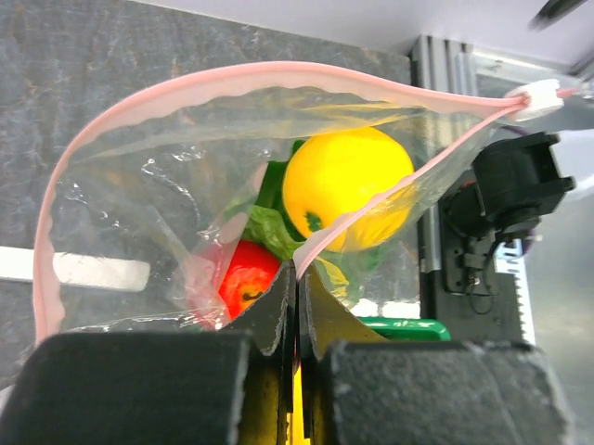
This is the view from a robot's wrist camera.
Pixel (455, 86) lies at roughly 55.2 centimetres from the camera.
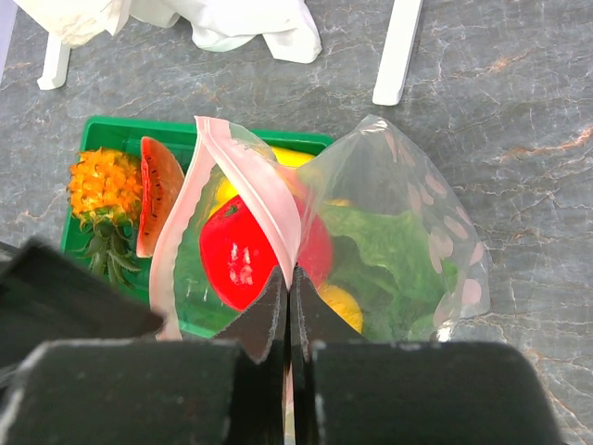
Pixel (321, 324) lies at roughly 8.7 centimetres from the camera.
